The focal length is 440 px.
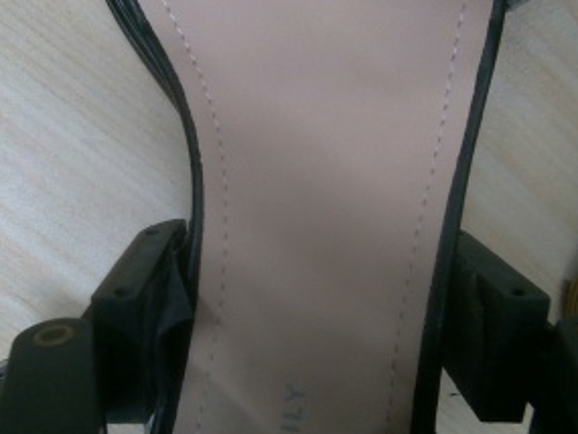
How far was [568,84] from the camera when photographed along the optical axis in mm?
106

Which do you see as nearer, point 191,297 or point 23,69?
point 191,297

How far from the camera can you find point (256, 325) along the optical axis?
78 mm

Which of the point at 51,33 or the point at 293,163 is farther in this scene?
the point at 51,33

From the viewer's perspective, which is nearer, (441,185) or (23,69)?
(441,185)

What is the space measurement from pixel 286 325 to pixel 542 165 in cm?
7.7

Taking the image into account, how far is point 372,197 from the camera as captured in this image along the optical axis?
77 mm

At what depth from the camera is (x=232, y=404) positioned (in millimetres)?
77

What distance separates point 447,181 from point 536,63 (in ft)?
0.164

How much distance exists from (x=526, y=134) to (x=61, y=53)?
0.112 m

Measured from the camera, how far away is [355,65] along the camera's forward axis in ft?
0.253

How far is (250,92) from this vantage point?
7.7 cm

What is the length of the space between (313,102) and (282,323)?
0.039 metres

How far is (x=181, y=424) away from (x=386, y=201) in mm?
53

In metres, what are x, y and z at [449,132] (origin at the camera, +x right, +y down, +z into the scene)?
(0.027, -0.014, 0.077)

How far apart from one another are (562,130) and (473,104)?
1.81 inches

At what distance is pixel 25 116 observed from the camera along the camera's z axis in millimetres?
105

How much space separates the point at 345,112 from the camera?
7.7 centimetres

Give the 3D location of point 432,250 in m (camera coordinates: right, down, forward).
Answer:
(0.025, 0.006, 0.078)

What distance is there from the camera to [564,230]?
0.379 ft

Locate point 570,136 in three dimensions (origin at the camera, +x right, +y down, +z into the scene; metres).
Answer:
(0.067, -0.019, 0.109)
